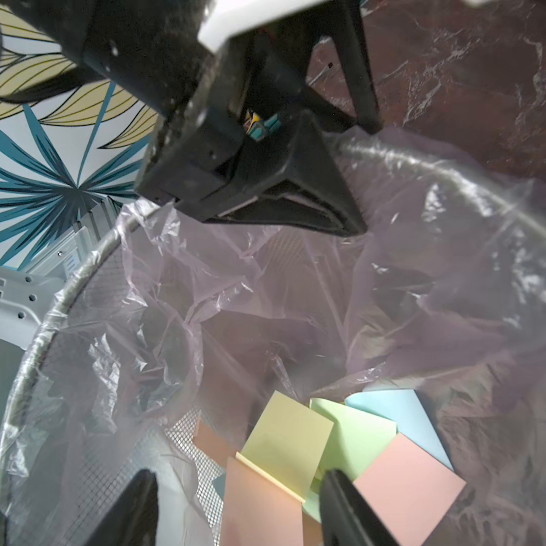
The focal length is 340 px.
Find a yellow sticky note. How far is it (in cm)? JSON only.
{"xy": [289, 445], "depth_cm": 25.2}
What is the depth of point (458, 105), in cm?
41.4
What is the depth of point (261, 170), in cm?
11.4
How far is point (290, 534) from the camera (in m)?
0.211
